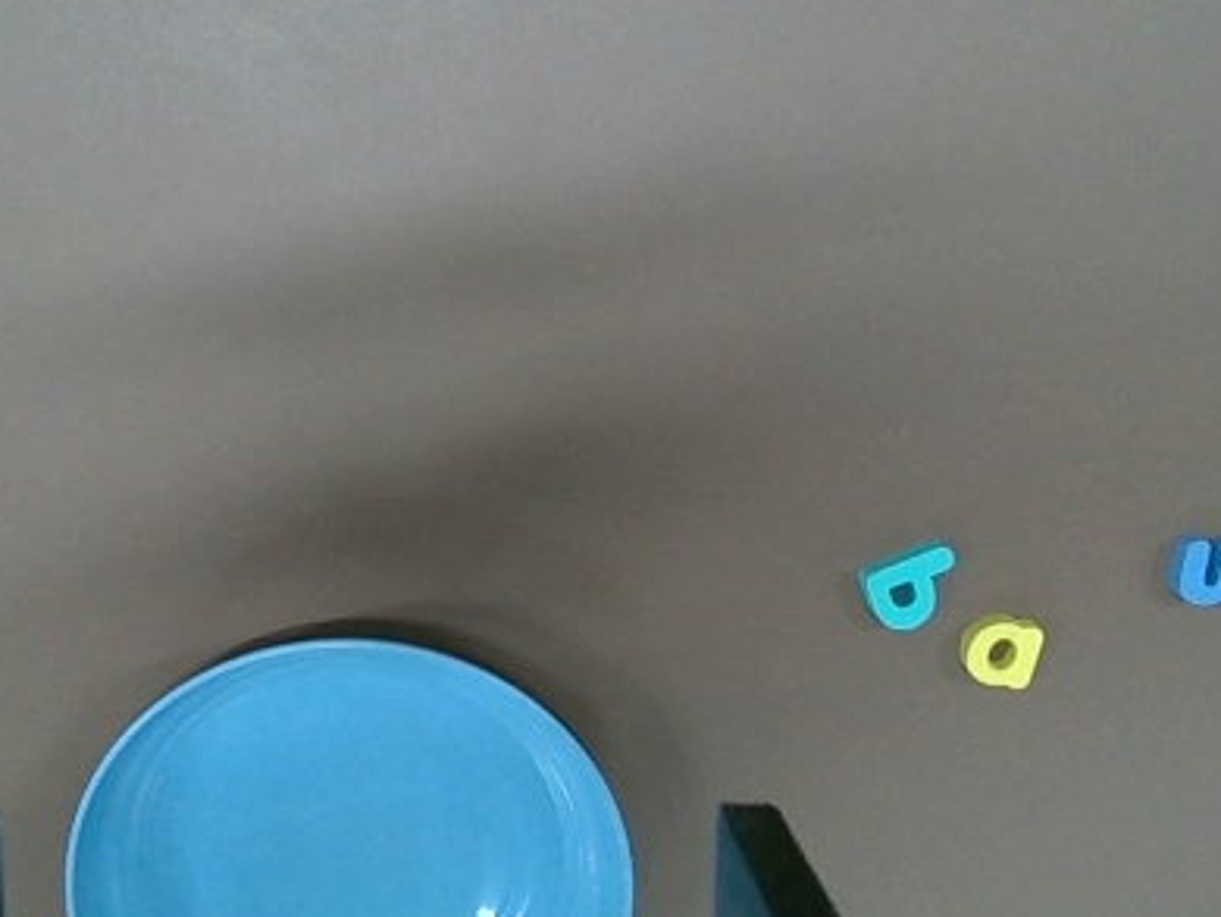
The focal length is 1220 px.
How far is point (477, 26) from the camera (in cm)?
38.1
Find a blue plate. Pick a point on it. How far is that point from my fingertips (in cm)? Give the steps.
Where the fingertips would meet: pixel (362, 832), depth ≈ 16.4 cm
Blue plate: pixel (349, 859), depth ≈ 44.0 cm
Ahead = object depth - fingertip depth = 44.0 - 16.4 = 27.6 cm
Right of the fingertips ≈ -2.2 cm
Down from the fingertips ≈ 11.4 cm
Total distance = √(ahead² + right² + down²) = √(27.6² + (-2.2)² + 11.4²) = 29.9 cm
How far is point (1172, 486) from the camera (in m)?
0.415
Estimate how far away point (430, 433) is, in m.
0.410
